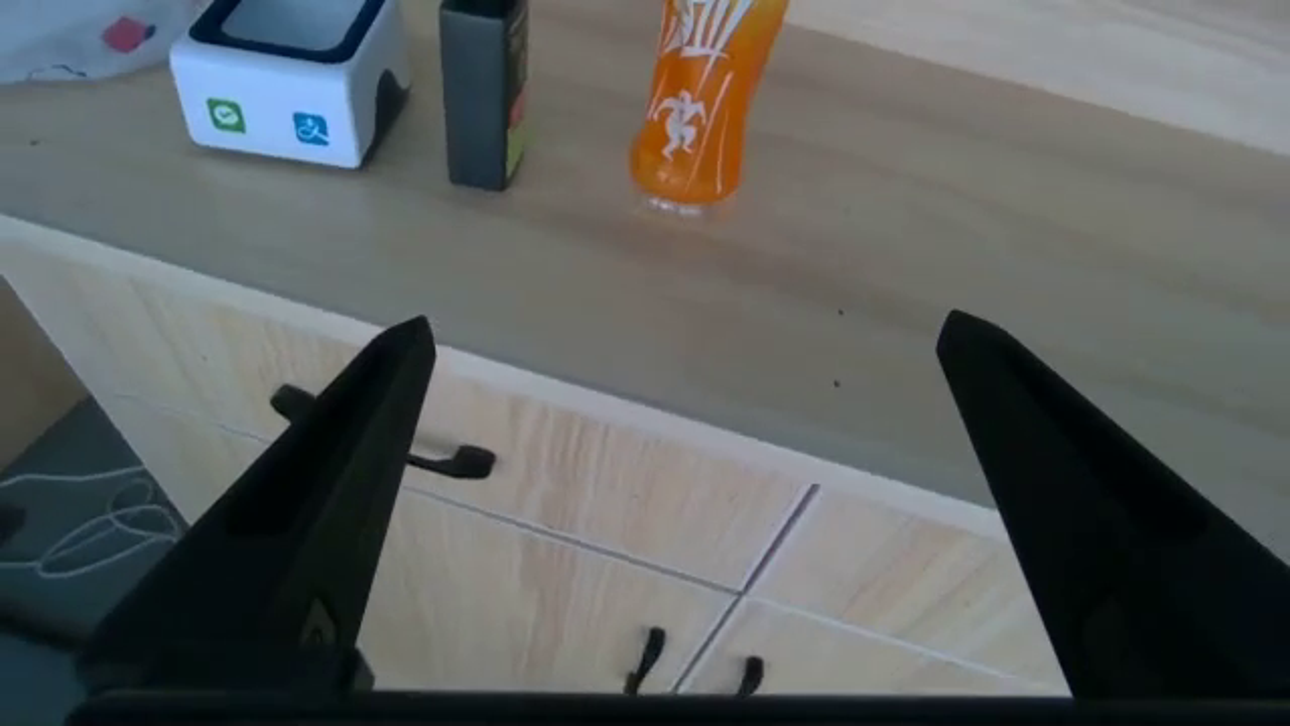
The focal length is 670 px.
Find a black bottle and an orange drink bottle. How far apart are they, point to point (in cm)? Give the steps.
Black bottle: pixel (468, 43), depth ≈ 32.8 cm
Orange drink bottle: pixel (718, 31), depth ≈ 31.3 cm
Difference in the image plane ≈ 12.2 cm
Depth difference = 32.8 - 31.3 = 1.5 cm
Straight-line distance = √(difference in the image plane² + depth difference²) = √(12.2² + 1.5²) = 12.3 cm
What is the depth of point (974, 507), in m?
0.311
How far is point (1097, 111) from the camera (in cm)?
58.2
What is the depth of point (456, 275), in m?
0.352
